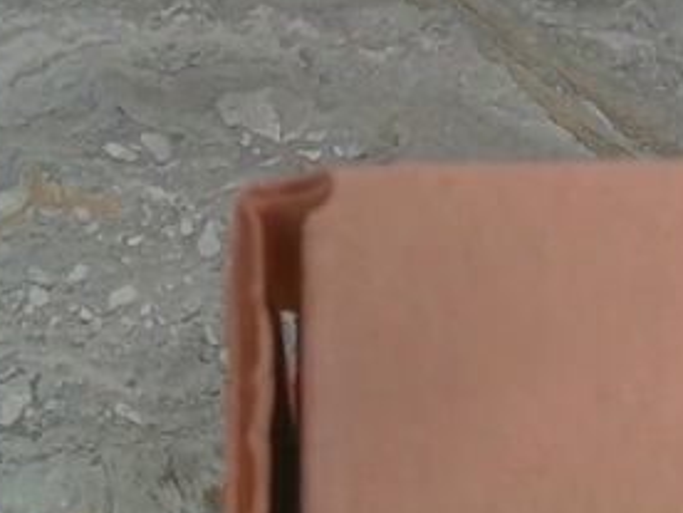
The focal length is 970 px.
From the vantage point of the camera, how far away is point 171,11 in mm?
154

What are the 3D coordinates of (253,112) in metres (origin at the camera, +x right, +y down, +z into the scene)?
(-0.014, -0.023, 0.153)

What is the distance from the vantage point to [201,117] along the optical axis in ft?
0.498

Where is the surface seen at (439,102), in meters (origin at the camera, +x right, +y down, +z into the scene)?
(0.016, -0.025, 0.157)

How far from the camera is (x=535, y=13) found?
16.1 cm

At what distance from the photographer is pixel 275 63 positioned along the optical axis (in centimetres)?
15.4

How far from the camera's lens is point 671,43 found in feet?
0.534

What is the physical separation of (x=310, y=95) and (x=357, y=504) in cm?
11.2

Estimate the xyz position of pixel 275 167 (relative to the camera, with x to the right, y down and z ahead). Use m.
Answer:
(-0.010, -0.014, 0.152)

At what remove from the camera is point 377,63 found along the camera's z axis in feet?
0.513

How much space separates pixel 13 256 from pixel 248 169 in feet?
0.126

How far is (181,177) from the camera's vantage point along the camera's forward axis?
150mm

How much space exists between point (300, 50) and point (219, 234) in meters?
0.032

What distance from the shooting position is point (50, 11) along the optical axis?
0.151 meters

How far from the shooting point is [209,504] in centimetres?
14.5
